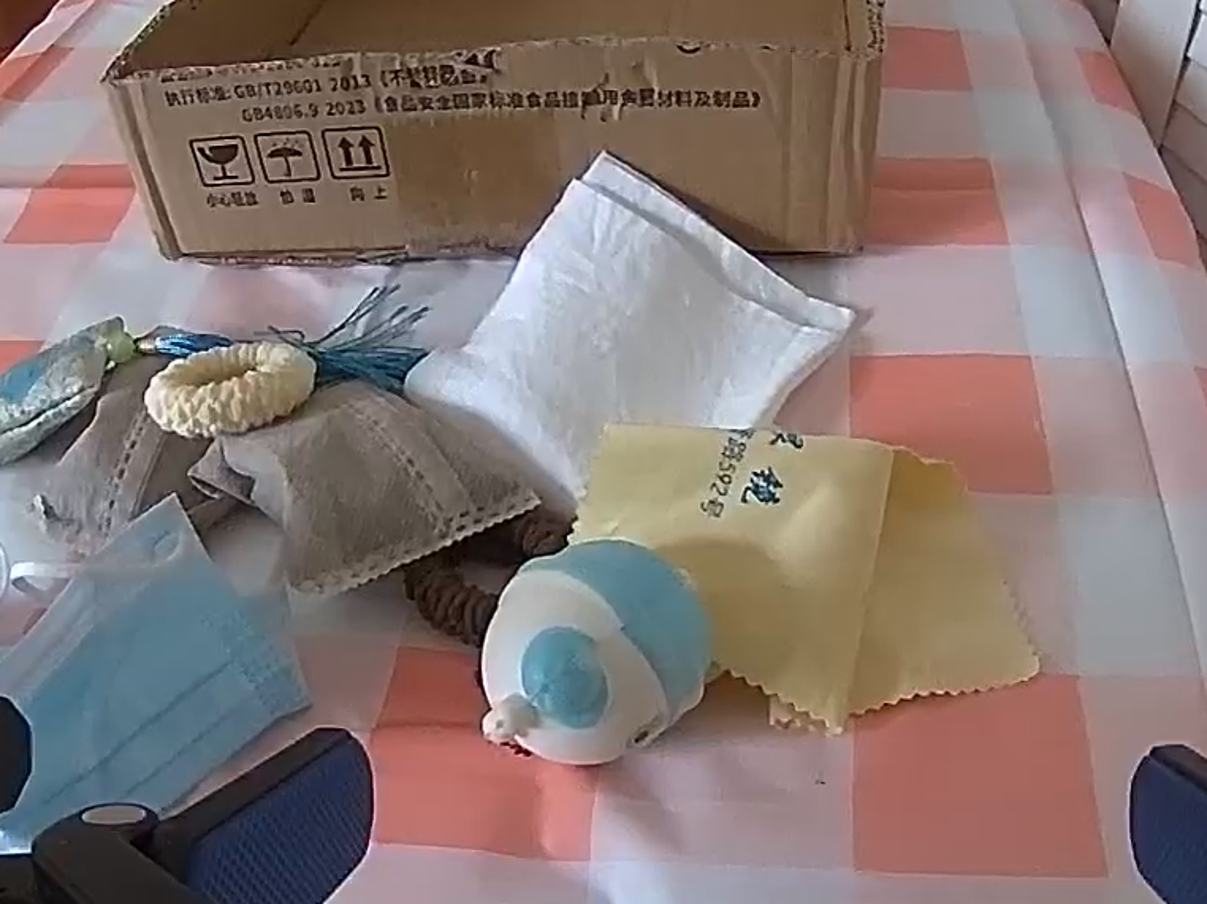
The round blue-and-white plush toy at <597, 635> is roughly 4.8 centimetres across.
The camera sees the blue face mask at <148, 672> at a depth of 23.9 centimetres.
